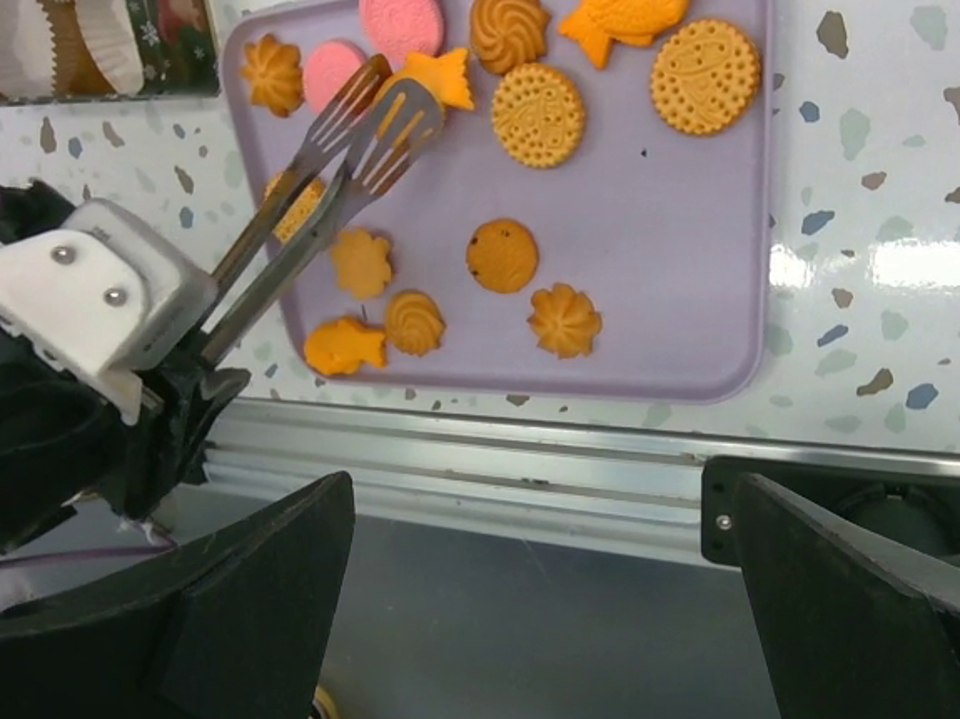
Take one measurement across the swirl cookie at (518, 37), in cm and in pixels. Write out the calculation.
True span ≈ 3.6 cm
Edges: (471, 37), (545, 37)
Span in the image = 545 - 471 = 74 px
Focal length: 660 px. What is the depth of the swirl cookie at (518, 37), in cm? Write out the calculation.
Depth = focal length * true span / span in the image = 660 * 3.6 / 74 = 32.1 cm
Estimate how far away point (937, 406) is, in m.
0.327
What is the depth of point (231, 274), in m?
0.321
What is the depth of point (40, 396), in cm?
23.5
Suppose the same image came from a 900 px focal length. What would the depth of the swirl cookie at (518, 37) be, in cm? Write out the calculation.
Depth = focal length * true span / span in the image = 900 * 3.6 / 74 = 43.8 cm
